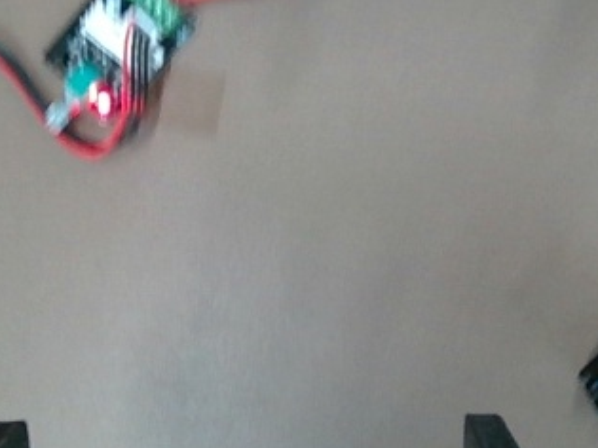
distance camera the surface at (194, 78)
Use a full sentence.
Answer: Looking through the camera, the surface at (194, 78) is about 26.8 cm away.
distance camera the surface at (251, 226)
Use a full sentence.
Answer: Looking through the camera, the surface at (251, 226) is about 28.3 cm away.
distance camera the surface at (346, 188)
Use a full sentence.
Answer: Looking through the camera, the surface at (346, 188) is about 27.6 cm away.
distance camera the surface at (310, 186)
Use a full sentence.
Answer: Looking through the camera, the surface at (310, 186) is about 27.6 cm away.
